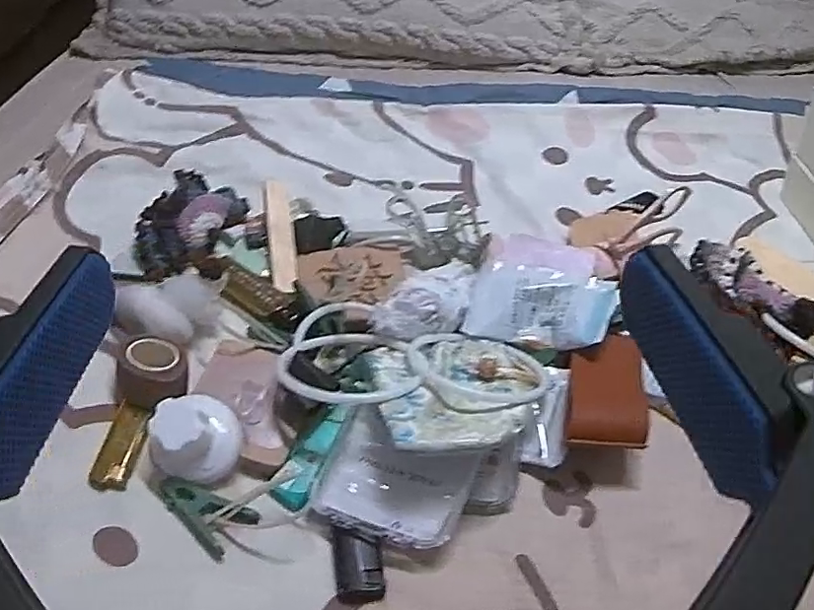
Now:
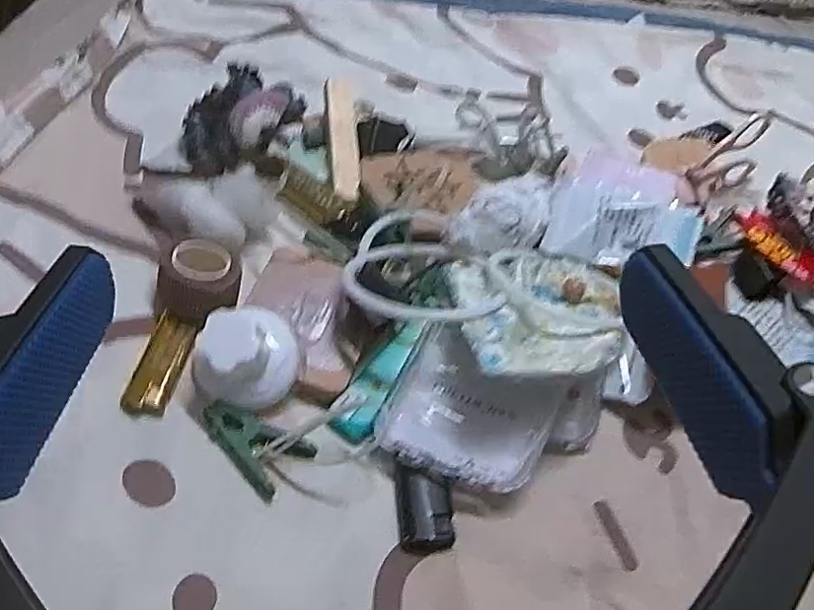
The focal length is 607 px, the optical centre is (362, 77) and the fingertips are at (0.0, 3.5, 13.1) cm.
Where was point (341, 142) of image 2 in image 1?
[279, 241]
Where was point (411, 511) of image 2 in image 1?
[346, 567]
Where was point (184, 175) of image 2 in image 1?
[136, 278]
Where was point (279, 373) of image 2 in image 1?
[223, 451]
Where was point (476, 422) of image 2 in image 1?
[400, 489]
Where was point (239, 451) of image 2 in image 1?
[192, 518]
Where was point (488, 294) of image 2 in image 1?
[408, 376]
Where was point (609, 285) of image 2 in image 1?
[526, 359]
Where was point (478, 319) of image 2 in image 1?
[394, 401]
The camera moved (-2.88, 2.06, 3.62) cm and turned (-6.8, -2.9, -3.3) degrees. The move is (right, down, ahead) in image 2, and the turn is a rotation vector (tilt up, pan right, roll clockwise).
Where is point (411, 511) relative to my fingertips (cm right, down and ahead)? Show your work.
Match in image 1: (346, 567)
Lens distortion: too large to triangulate
Depth ~ 20.2 cm
Right of the camera ~ 2.0 cm
Down from the camera ~ 17.9 cm
From the fingertips = (right, down, depth) - fingertips = (2.0, 17.9, 20.2) - (0.0, 3.5, 13.1) = (2.0, 14.4, 7.1) cm
Between the fingers? no
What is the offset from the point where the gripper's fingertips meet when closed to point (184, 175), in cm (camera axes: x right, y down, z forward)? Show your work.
Match in image 1: (136, 278)
Lens distortion: too large to triangulate
Depth ~ 32.6 cm
Right of the camera ~ -10.0 cm
Down from the camera ~ 5.5 cm
From the fingertips = (right, down, depth) - fingertips = (-10.0, 5.5, 32.6) - (0.0, 3.5, 13.1) = (-10.0, 2.0, 19.5) cm
Between the fingers? no
